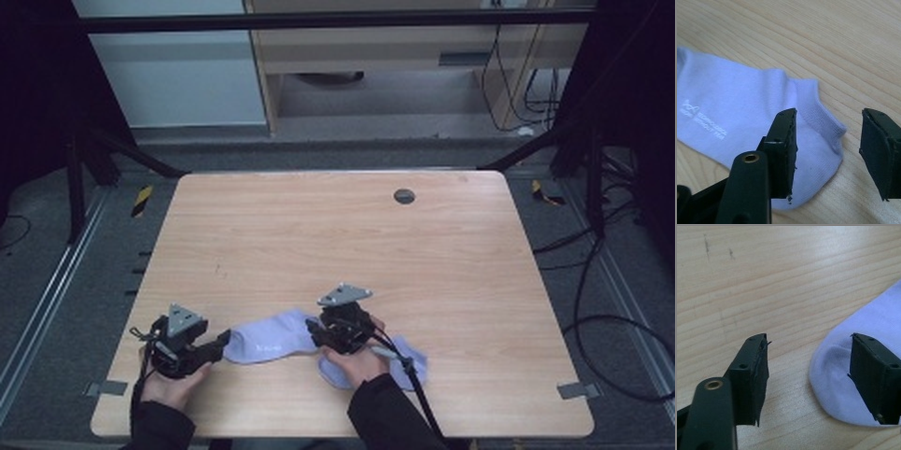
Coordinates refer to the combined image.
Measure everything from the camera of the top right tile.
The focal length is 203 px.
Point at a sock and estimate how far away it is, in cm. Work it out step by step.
Location: (709, 106)
Edge pixels: (714, 159), (779, 69)
Span in the image = sqrt((779 - 714)^2 + (159 - 69)^2) = 111 px
Real span ≈ 7.9 cm
Distance = focal length * real span / span in the image = 203 * 7.9 / 111 = 14.4 cm
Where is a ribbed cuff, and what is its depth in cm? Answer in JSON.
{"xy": [820, 116], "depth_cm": 13.7}
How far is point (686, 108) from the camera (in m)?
0.15
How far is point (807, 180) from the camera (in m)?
0.12
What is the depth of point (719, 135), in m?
0.14
